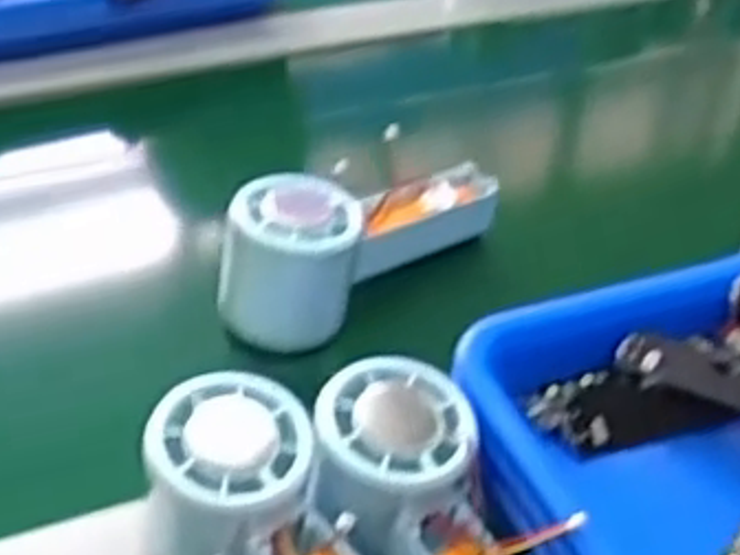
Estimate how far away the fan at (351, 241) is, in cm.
59.0
